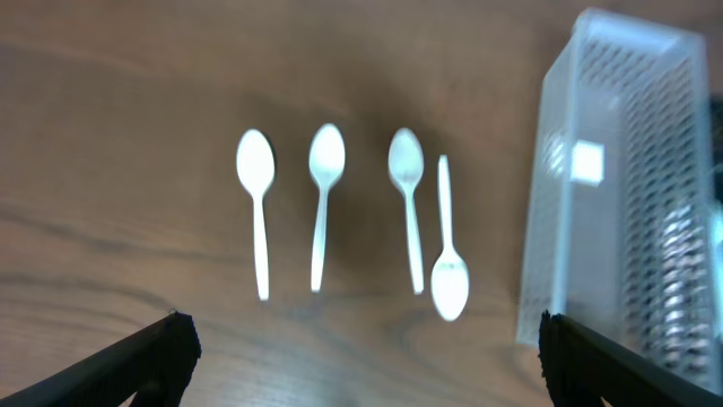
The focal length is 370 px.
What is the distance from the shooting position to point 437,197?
0.39 meters

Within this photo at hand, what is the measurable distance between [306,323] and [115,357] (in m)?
0.29

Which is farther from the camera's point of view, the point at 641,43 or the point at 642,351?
the point at 641,43

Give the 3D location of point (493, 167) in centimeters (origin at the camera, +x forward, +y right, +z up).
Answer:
(40.9, 14.3, 4.0)

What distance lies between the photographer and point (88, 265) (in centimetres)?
34.6

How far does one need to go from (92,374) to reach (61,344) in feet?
1.18

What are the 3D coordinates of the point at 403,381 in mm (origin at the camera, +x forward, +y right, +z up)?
(339, 37, -165)

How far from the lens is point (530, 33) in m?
0.47

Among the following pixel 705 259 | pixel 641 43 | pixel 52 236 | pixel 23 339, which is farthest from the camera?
pixel 641 43

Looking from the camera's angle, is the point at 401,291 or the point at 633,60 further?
the point at 633,60

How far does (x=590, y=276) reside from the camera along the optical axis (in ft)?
1.24

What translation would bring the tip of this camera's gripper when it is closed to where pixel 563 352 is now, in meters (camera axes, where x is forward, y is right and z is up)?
(-0.011, 0.047, 0.000)

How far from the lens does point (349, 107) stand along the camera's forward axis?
1.365ft

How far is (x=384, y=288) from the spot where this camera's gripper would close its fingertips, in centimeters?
27.2

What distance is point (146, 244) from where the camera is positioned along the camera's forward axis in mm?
356

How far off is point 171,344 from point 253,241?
0.29 meters

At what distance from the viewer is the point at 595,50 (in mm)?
397

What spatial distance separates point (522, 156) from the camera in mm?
416

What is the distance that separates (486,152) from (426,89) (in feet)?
0.33

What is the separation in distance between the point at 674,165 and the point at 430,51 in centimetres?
28.2

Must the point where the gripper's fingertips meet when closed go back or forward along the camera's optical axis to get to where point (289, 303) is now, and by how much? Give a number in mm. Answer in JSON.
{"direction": "forward", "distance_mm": 256}

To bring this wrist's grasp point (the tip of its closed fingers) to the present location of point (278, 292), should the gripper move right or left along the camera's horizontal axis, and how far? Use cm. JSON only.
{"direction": "left", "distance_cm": 8.2}

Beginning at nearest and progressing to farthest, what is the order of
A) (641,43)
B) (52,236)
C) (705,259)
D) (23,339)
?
(705,259)
(23,339)
(52,236)
(641,43)

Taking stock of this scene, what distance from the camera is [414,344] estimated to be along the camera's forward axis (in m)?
0.35

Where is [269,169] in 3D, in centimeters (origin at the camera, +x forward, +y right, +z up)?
(38.0, -9.8, 3.6)

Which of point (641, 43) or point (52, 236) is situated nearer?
point (52, 236)

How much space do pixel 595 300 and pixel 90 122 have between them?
22.03 inches
